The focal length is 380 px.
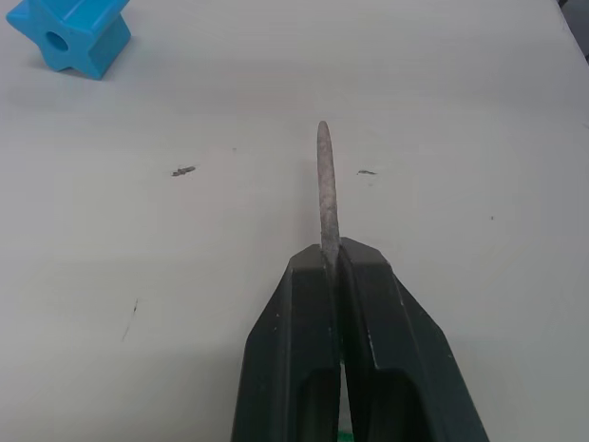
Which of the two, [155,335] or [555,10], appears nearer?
[155,335]

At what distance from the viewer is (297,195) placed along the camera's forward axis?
12.2cm

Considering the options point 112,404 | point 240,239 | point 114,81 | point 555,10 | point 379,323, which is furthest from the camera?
point 555,10

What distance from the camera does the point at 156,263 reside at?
10.9cm

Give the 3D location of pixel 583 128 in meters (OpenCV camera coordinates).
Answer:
(0.117, -0.037, 0.148)

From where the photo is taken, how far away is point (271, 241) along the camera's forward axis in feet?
0.371

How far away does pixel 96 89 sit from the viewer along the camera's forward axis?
0.475 feet

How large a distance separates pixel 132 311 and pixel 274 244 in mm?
43

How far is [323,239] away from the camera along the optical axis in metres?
0.096

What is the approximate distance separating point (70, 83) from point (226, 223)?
0.092 metres

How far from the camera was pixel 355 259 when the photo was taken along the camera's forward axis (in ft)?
0.260

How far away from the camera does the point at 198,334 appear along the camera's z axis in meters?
0.099

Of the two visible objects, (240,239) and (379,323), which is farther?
(240,239)

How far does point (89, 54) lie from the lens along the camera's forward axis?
137mm

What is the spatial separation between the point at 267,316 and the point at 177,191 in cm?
6.6

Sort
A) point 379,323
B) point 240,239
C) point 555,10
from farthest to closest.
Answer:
1. point 555,10
2. point 240,239
3. point 379,323

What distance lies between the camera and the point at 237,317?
101 mm

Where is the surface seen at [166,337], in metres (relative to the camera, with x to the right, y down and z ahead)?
(-0.034, 0.031, 0.098)

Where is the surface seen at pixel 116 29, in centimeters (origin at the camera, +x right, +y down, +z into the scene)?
(-7.1, -7.6, 14.8)

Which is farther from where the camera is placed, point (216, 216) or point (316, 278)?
point (216, 216)

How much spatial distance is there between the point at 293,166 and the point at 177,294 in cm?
5.6

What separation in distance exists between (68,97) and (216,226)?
84 mm

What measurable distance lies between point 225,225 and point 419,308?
0.065 m
